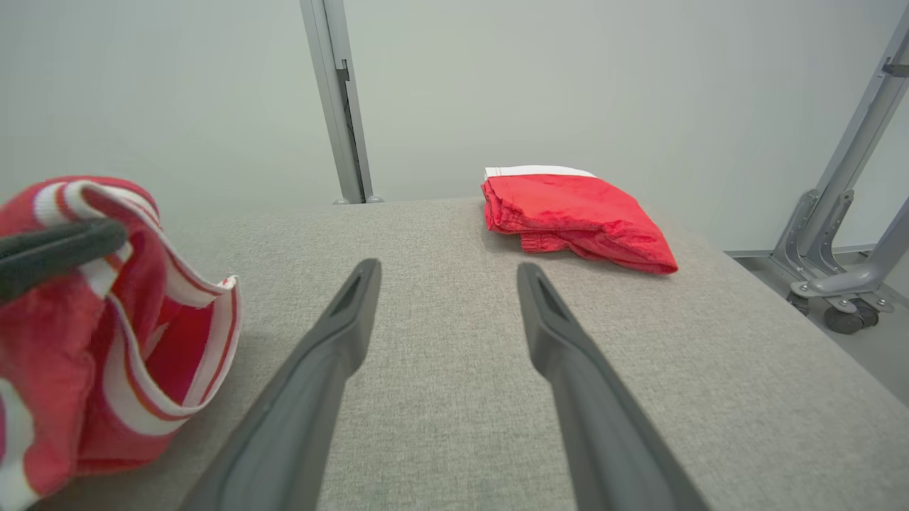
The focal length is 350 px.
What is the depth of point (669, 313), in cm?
24.8
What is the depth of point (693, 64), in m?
0.587
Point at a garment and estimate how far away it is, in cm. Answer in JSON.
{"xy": [554, 204], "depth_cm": 29.6}
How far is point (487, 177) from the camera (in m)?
0.395
